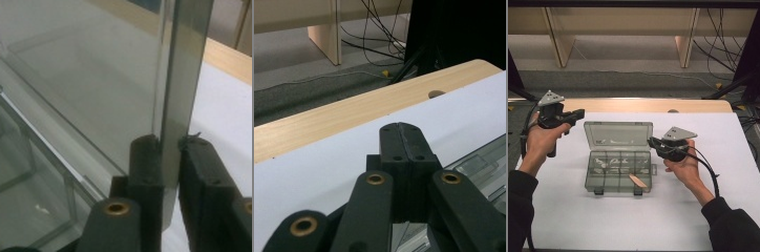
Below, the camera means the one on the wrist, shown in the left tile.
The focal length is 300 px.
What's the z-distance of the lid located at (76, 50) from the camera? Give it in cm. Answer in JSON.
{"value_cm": 14.4}
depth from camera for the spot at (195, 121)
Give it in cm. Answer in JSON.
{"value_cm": 24.9}
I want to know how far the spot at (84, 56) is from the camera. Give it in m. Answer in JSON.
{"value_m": 0.137}
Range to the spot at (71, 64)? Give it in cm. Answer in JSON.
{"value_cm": 15.8}
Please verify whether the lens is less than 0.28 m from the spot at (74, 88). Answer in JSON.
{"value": true}
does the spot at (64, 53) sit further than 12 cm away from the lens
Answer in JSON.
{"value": true}
